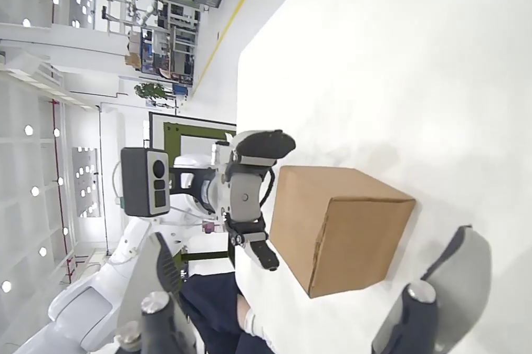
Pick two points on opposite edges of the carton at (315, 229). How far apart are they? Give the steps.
Real size ~ 11.4 cm
Edges: (271, 221), (397, 246)
Size in the image = sqrt((397 - 271)**2 + (246 - 221)**2) = 128 px
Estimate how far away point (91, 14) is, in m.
4.21
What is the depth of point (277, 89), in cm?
40.7
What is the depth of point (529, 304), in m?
0.13
